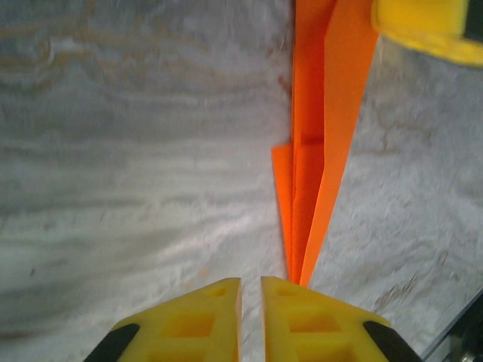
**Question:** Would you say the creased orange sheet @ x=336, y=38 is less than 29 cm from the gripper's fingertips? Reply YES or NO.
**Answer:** YES

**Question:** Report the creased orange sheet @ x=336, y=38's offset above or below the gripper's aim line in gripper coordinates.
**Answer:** 7.3 cm up

